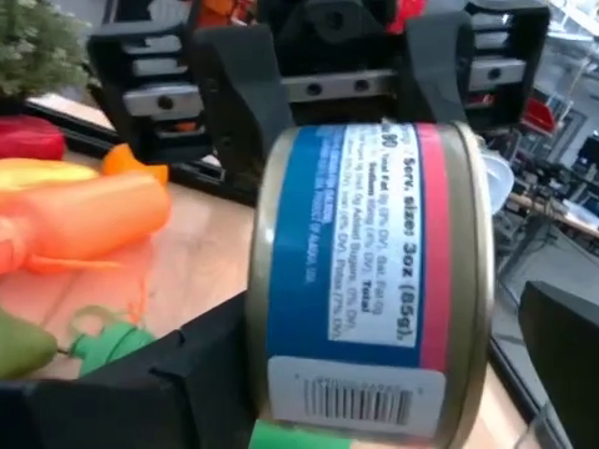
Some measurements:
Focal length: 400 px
Which side of centre would the pear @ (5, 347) appear on in a copy of this photo wrongly mirrored left-to-right twice, right or left?
A) right B) left
B
If I nudge the pear horizontally to increase its separation from the gripper, does it move left or right?
A) right B) left
B
